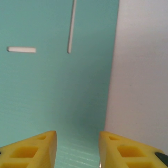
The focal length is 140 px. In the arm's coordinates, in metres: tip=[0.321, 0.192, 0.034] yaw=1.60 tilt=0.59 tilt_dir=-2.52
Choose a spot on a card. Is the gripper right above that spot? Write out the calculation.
Card: pixel (35, 88)
Where the gripper would land: (88, 127)
Error right in the picture ≈ -0.051 m
Error up in the picture ≈ 0.034 m
Picture right, in the arm's axes = (cos(yaw), sin(yaw)) = (cos(1.60), sin(1.60)) = (-0.029, 1.000)
Picture up, in the arm's axes = (-sin(yaw), cos(yaw)) = (-1.000, -0.029)
Move = error right · picture right + error up · picture up = -0.051 · (-0.029, 1.000) + 0.034 · (-1.000, -0.029) = (-0.033, -0.052) m
Goal = tip + move = (0.321, 0.192) + (-0.033, -0.052) = (0.288, 0.140) m
Distance to move = √((-0.033)² + (-0.052)²) = 0.062 m
Lined up (within 0.02 m)? 0.062 ≥ 0.02, so no
